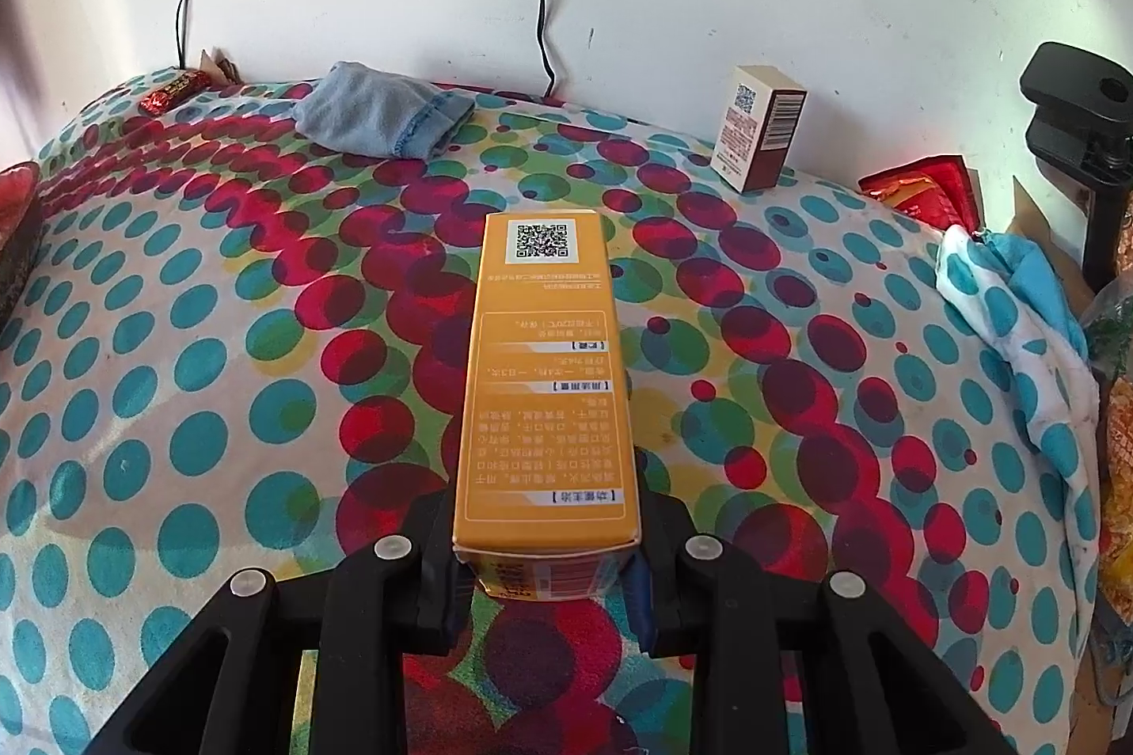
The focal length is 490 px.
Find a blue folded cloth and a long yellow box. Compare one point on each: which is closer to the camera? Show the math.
Blue folded cloth: at (379, 111), depth ≈ 22.2 cm
Long yellow box: at (545, 381), depth ≈ 9.0 cm
Compare the depths: 9.0 < 22.2
Closer: long yellow box
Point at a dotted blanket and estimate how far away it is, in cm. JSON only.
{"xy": [193, 388], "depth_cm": 14.0}
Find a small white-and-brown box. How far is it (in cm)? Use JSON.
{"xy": [759, 131], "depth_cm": 20.3}
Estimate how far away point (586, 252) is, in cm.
11.2
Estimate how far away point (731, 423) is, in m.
0.145
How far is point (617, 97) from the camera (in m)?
0.272
